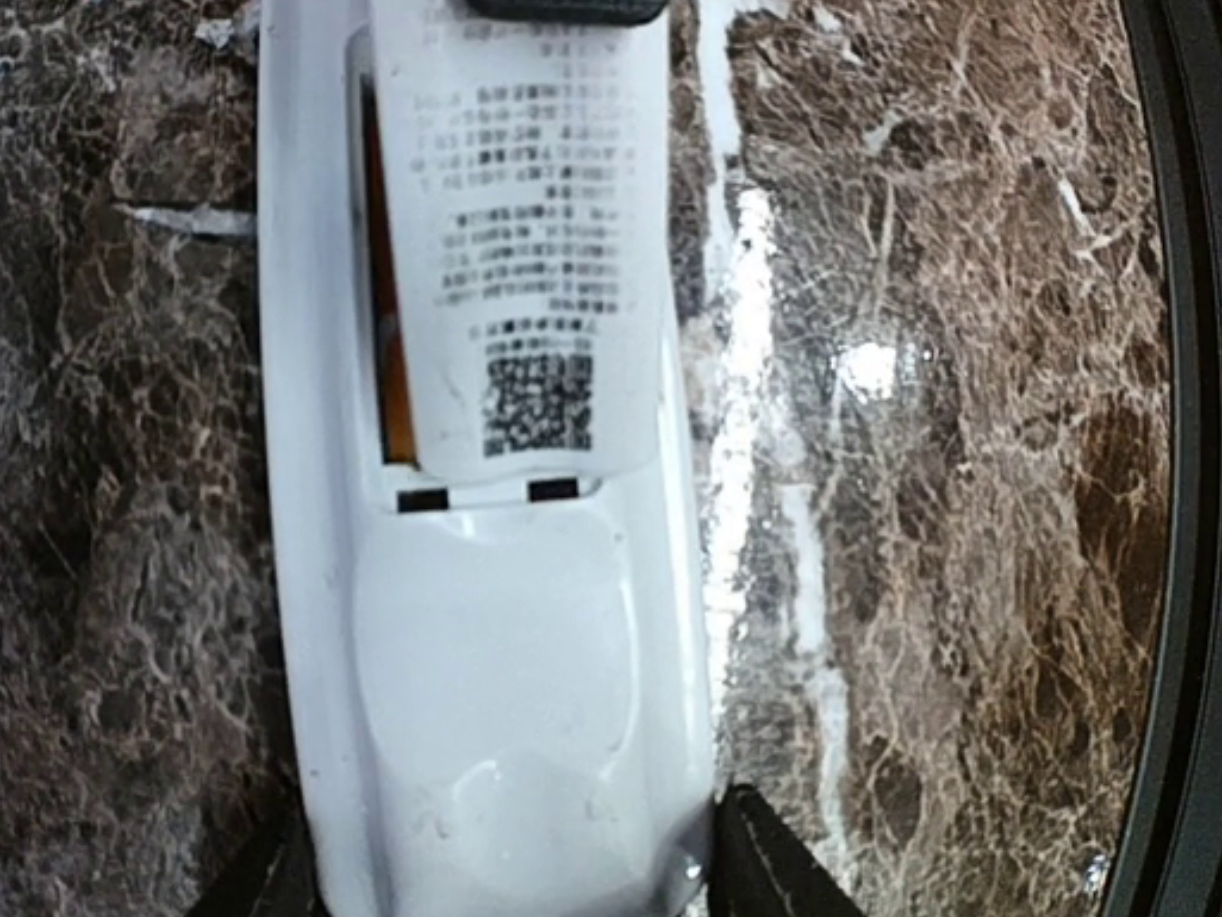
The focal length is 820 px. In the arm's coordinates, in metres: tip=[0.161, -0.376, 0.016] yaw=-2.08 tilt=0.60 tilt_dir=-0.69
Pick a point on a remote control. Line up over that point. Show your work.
Remote control: at (499, 730)
Spot straight below the gripper: (520, 832)
Offset right in the picture: about -0.004 m
Offset up in the picture: about 0.017 m
Picture right, in the arm's axes = (cos(yaw), sin(yaw)) = (cos(-2.08), sin(-2.08)) = (-0.487, -0.873)
Picture up, in the arm's axes = (-sin(yaw), cos(yaw)) = (0.873, -0.487)
Move = offset right * picture right + offset up * picture up = -0.004 * (-0.487, -0.873) + 0.017 * (0.873, -0.487) = (0.017, -0.005) m
Goal = tip + move = (0.161, -0.376) + (0.017, -0.005) = (0.178, -0.381) m
Length of the move = sqrt(0.017^2 + (-0.005)^2) = 0.018 m
Lined up to begin with (within 0.02 m)? 0.018 < 0.02, so yes
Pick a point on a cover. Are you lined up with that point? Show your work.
Cover: at (518, 229)
Spot straight below the gripper: (520, 832)
Offset right in the picture: about -0.004 m
Offset up in the picture: about 0.063 m
Picture right, in the arm's axes = (cos(yaw), sin(yaw)) = (cos(-2.08), sin(-2.08)) = (-0.487, -0.873)
Picture up, in the arm's axes = (-sin(yaw), cos(yaw)) = (0.873, -0.487)
Move = offset right * picture right + offset up * picture up = -0.004 * (-0.487, -0.873) + 0.063 * (0.873, -0.487) = (0.057, -0.027) m
Goal = tip + move = (0.161, -0.376) + (0.057, -0.027) = (0.218, -0.403) m
Length of the move = sqrt(0.057^2 + (-0.027)^2) = 0.063 m
Lined up (within 0.02 m)? 0.063 >= 0.02, so no
